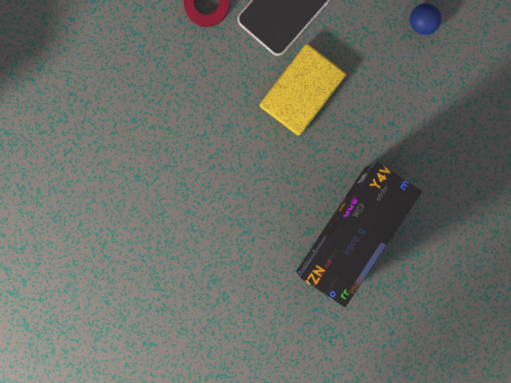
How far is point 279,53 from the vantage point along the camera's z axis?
1.696 meters

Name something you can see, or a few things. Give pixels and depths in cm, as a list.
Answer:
- box (358, 233): 151.2 cm

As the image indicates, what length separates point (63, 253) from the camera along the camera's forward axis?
1700 millimetres

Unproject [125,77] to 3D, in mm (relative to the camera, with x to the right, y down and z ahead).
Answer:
(-165, -145, 1703)

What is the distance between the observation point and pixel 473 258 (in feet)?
5.577

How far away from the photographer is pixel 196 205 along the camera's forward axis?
5.580ft

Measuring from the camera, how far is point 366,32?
1.704 metres

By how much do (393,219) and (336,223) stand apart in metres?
0.066

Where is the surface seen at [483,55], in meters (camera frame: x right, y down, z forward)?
(0.290, -0.173, 1.704)

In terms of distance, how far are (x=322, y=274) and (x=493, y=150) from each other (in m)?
0.329

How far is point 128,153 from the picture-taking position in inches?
67.00

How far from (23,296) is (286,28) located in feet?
1.564

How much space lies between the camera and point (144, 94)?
170.3 cm

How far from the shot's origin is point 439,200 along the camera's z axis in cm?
170.1

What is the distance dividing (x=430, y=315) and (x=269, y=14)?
43.3 cm
